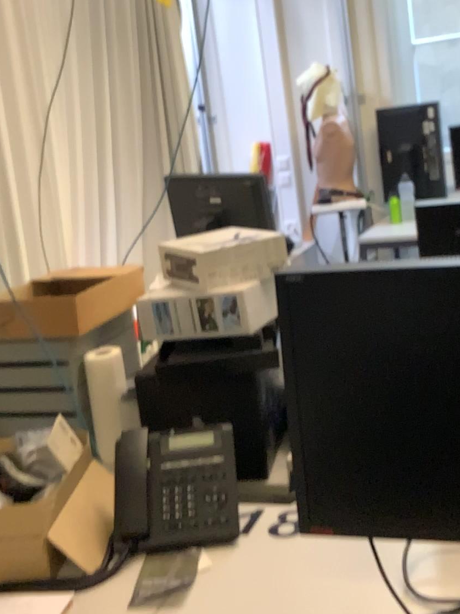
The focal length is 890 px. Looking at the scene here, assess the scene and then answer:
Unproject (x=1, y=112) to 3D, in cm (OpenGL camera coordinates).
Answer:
(-72, 61, -274)

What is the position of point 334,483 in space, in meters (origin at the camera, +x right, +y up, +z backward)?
(0.14, -0.24, -1.22)

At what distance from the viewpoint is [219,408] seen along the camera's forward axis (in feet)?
6.34

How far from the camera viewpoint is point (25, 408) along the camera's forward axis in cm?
222

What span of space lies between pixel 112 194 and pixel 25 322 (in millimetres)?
1592

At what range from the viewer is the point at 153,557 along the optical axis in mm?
1543

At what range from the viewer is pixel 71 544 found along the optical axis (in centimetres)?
155

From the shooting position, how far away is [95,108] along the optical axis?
3.43 metres

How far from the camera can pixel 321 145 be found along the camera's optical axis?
490 centimetres

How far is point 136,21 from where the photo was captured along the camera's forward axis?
12.2 ft

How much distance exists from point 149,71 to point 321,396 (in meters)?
2.95

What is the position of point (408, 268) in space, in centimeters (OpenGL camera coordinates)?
(23, 5, -114)

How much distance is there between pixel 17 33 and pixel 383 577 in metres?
2.07

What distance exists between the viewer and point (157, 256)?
200cm

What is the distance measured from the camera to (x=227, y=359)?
1.92 metres
